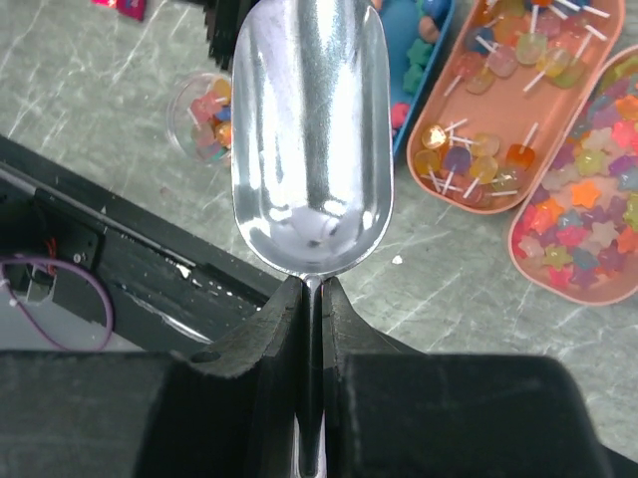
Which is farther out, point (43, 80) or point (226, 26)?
Point (43, 80).
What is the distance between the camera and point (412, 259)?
Approximately 15 inches.
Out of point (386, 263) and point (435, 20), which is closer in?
Point (435, 20).
